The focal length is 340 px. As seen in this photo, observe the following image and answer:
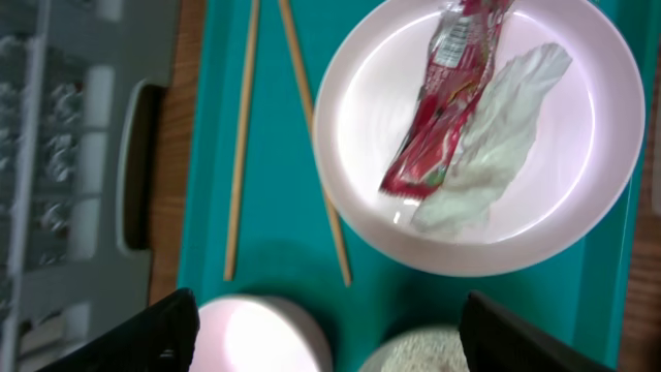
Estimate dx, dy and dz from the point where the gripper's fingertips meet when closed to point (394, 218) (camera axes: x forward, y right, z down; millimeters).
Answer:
(131, 45, -12)

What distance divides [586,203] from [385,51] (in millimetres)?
150

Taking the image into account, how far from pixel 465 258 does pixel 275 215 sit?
0.14 metres

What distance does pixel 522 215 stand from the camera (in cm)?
19.7

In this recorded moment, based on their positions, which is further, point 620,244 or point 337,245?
point 337,245

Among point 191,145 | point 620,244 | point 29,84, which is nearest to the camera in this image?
point 620,244

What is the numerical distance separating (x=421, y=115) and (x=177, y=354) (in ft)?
0.61

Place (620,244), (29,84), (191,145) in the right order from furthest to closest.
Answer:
(191,145) → (29,84) → (620,244)

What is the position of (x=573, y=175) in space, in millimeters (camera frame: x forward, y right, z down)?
(186, 138, -5)

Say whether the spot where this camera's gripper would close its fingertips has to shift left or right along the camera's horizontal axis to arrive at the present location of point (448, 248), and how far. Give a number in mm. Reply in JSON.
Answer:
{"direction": "right", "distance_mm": 77}

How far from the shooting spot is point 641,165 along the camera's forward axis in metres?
0.18

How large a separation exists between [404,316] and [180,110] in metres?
0.26

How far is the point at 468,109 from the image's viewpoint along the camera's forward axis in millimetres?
196

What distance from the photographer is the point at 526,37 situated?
19.4 centimetres

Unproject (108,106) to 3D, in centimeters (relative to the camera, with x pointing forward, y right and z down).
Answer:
(26.3, -17.3, -6.2)

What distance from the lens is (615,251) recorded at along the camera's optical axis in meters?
0.18

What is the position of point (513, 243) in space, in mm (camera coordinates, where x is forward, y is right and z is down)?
(195, 109, 34)

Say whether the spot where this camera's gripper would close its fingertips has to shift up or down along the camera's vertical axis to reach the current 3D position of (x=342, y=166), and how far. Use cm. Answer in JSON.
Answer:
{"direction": "up", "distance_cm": 4.7}

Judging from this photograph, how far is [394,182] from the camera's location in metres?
0.21

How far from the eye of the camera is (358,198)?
0.765ft

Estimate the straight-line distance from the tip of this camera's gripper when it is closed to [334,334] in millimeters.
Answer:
171

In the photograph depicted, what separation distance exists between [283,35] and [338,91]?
2.98 inches

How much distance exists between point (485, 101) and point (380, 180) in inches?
3.23

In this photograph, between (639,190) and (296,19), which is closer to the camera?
(639,190)

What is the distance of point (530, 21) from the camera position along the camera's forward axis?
0.19 meters

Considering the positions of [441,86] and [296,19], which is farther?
[296,19]

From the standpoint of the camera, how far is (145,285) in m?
0.31
